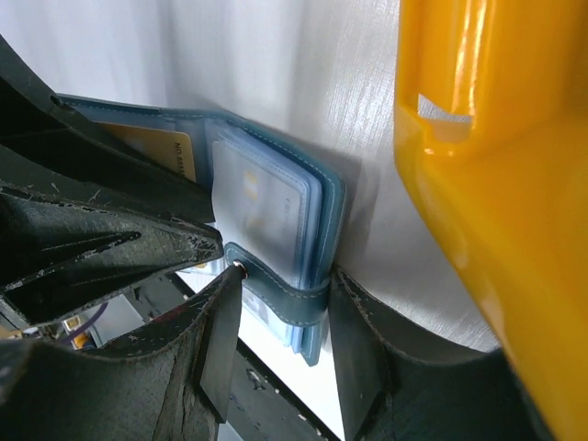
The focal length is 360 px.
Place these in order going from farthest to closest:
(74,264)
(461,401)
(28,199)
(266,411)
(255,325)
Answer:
(266,411) → (255,325) → (74,264) → (28,199) → (461,401)

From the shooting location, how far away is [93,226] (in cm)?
13.1

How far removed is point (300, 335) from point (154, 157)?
102mm

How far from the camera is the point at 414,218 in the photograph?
4.43 inches

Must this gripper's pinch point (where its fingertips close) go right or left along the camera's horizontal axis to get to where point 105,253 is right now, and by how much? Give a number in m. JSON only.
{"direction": "left", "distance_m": 0.070}

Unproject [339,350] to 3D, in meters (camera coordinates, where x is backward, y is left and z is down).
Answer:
(-0.111, -0.014, 0.039)

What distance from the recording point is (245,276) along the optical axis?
0.517ft

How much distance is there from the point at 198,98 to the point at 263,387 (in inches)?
7.56

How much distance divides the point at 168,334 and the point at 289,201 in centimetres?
6.5

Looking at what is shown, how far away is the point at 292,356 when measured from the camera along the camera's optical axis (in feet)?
0.68

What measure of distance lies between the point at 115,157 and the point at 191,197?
0.04 metres

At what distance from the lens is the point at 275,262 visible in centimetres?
14.7

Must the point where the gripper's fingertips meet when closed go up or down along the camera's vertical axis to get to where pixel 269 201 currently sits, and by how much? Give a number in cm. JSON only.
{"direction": "up", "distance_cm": 2.8}

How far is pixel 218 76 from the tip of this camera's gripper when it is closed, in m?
0.09

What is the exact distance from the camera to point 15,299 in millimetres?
132

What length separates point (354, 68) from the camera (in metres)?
0.11

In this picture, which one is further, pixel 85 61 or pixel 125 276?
pixel 85 61

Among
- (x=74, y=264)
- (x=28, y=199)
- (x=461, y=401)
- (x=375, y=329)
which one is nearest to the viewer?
(x=461, y=401)

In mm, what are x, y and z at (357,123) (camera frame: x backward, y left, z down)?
(-113, -20, -32)

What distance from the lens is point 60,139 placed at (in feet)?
0.46

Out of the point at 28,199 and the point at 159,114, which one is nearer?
the point at 28,199

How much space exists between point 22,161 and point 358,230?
11.5 cm

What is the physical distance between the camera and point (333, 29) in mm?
106

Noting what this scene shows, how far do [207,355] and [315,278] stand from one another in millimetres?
64

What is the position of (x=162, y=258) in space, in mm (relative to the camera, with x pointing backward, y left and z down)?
(-149, 55, 15)

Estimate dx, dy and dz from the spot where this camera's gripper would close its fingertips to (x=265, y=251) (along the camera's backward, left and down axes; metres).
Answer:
(-0.002, 0.008, -0.009)

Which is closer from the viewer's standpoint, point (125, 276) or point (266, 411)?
point (125, 276)
